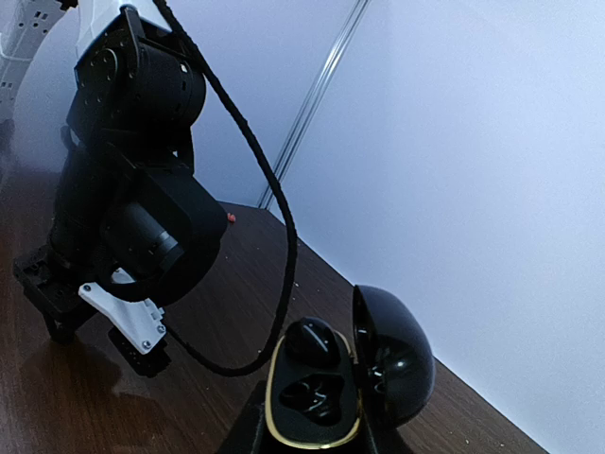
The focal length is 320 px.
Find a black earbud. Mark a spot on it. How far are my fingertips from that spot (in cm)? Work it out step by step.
Where the fingertips would meet: pixel (312, 396), depth ≈ 9.2 cm
Black earbud: pixel (312, 344), depth ≈ 8.5 cm
Ahead = object depth − fingertip depth = 8.5 − 9.2 = -0.7 cm
Right of the fingertips ≈ 0.0 cm
Down from the fingertips ≈ -2.1 cm
Distance = √(ahead² + right² + down²) = √((-0.7)² + 0.0² + (-2.1)²) = 2.2 cm
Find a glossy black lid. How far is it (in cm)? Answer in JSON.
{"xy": [391, 342], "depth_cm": 7.4}
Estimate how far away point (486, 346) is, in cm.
53.0
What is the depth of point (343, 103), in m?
0.850
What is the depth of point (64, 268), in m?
0.191
